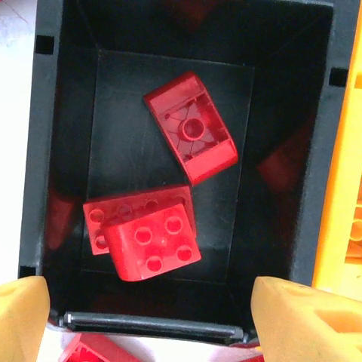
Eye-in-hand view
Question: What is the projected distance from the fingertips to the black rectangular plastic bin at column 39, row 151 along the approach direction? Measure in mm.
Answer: 39 mm

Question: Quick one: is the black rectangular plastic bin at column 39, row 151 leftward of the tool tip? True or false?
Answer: true

